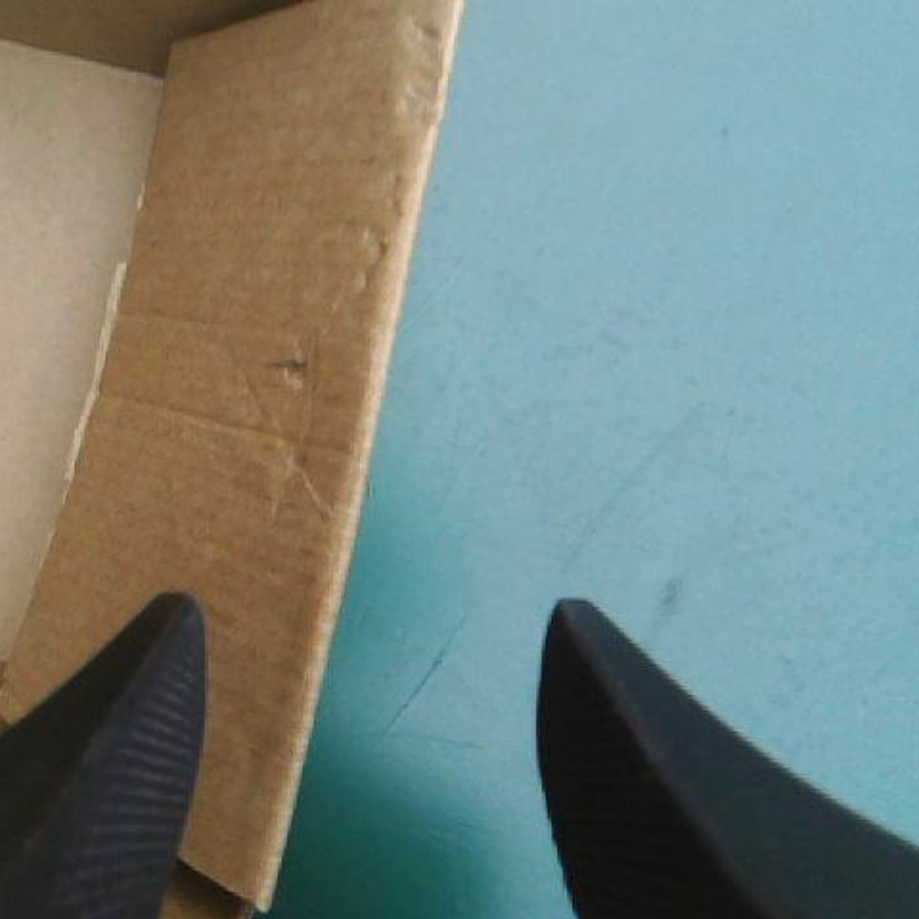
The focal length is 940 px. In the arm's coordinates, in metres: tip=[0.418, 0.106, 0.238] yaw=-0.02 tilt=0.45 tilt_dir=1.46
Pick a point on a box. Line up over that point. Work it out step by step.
Box: pixel (62, 393)
Going straight down, the gripper lands at: (339, 569)
Error right in the picture ≈ -0.080 m
Error up in the picture ≈ 0.048 m
Picture right, in the arm's axes = (cos(yaw), sin(yaw)) = (cos(-0.02), sin(-0.02)) = (1.000, -0.020)
Picture up, in the arm's axes = (-sin(yaw), cos(yaw)) = (0.020, 1.000)
Move = error right * picture right + error up * picture up = -0.080 * (1.000, -0.020) + 0.048 * (0.020, 1.000) = (-0.079, 0.050) m
Goal = tip + move = (0.418, 0.106) + (-0.079, 0.050) = (0.339, 0.156) m
Distance to move = sqrt((-0.079)^2 + 0.050^2) = 0.093 m
Already lined up (within 0.02 m)? 0.093 >= 0.02, so no
